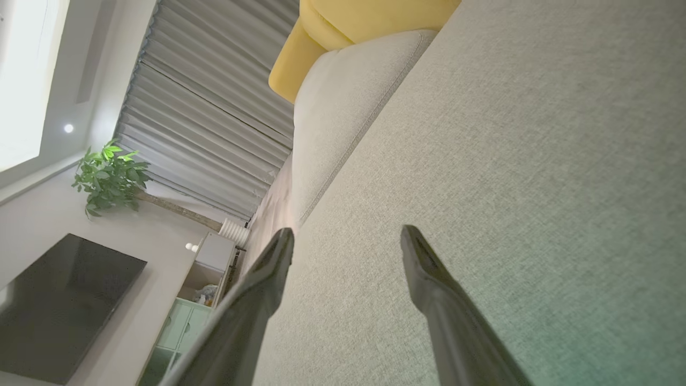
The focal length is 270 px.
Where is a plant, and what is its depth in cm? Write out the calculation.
Position in the image: (110, 177)
Opposite edges: (105, 145), (115, 207)
Span in the image = sqrt((115 - 105)^2 + (207 - 145)^2) = 63 px
Real span: about 70.2 cm
Distance from the camera = focal length * real span / span in the image = 270 * 70.2 / 63 = 300.9 cm
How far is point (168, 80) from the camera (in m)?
3.185
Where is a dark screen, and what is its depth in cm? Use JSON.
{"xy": [59, 305], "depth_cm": 189.1}
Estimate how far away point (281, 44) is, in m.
3.187
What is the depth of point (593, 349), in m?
0.103
